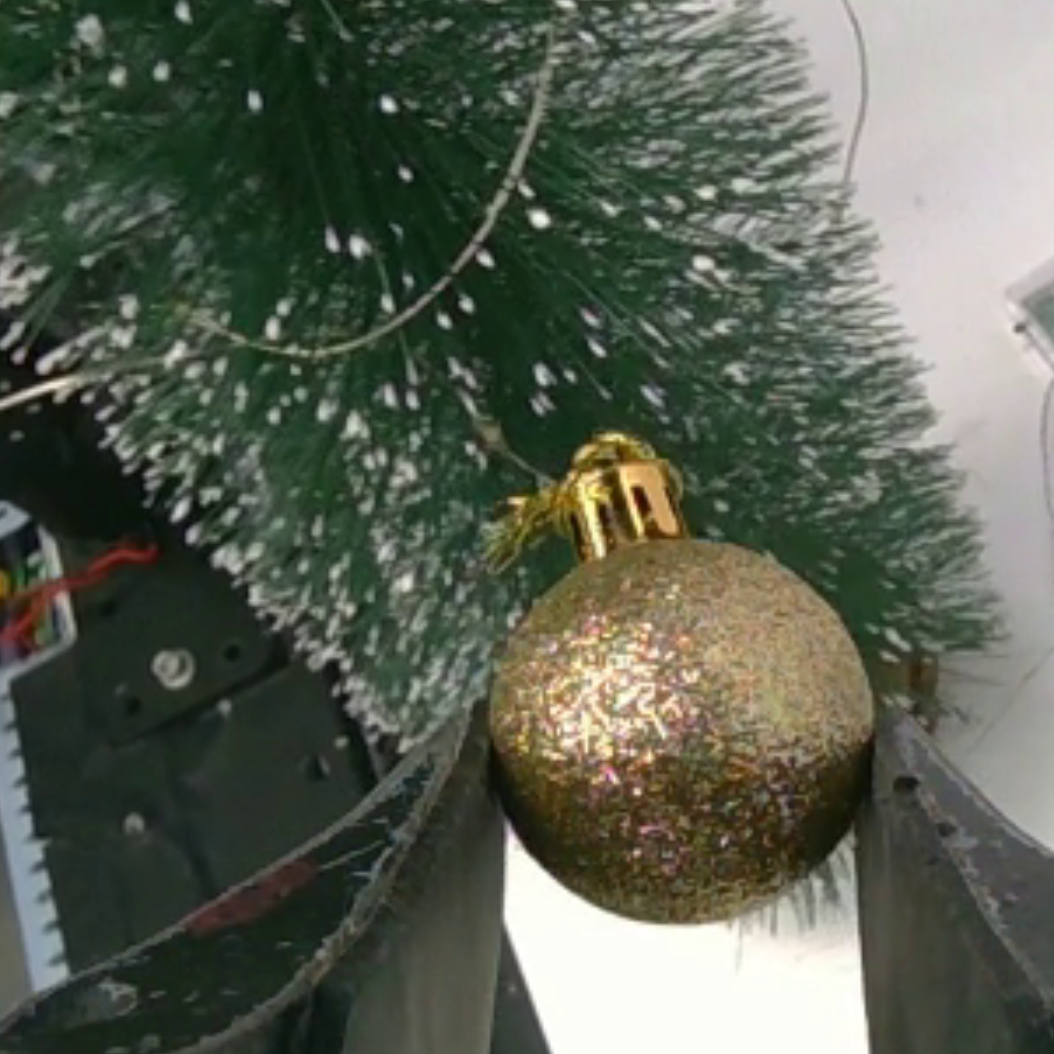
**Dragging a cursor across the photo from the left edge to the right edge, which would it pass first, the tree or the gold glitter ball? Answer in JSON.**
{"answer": "the tree"}

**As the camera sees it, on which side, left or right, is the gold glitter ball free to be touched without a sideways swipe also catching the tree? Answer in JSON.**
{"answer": "right"}

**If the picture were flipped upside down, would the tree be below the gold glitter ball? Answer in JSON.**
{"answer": "yes"}

